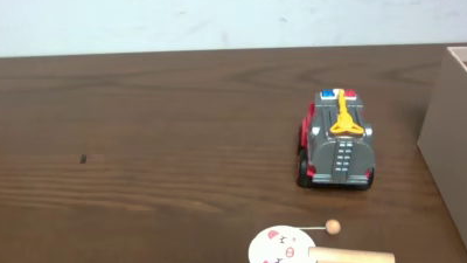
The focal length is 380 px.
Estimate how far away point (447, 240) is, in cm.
29.1
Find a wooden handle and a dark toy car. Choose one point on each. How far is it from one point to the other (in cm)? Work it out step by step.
Wooden handle: pixel (357, 261), depth ≈ 27.1 cm
Dark toy car: pixel (337, 140), depth ≈ 30.1 cm
Gap across the image ≈ 8.8 cm
Depth gap = 30.1 − 27.1 = 3.0 cm
Straight-line distance = √(gap across the image² + depth gap²) = √(8.8² + 3.0²) = 9.3 cm
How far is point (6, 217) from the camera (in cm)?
34.5
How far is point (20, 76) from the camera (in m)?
0.59
